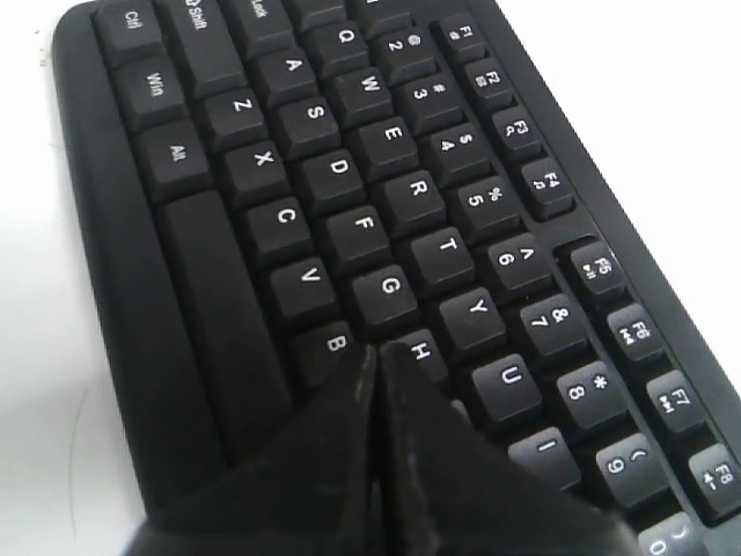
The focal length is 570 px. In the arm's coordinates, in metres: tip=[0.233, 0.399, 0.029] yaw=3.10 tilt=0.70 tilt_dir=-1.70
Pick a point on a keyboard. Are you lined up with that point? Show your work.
Keyboard: pixel (309, 178)
Where the gripper would land, going straight down: (368, 420)
Offset right in the image ≈ -0.017 m
Offset up in the image ≈ 0.064 m
Image right, in the arm's axes = (cos(yaw), sin(yaw)) = (cos(3.10), sin(3.10)) = (-0.999, 0.042)
Image up, in the arm's axes = (-sin(yaw), cos(yaw)) = (-0.042, -0.999)
Move = offset right · image right + offset up · image up = -0.017 · (-0.999, 0.042) + 0.064 · (-0.042, -0.999) = (0.014, -0.065) m
Target = tip + move = (0.233, 0.399) + (0.014, -0.065) = (0.247, 0.334) m
Distance to move = √(0.014² + (-0.065)²) = 0.066 m
Lined up (within 0.02 m)? 0.066 ≥ 0.02, so no
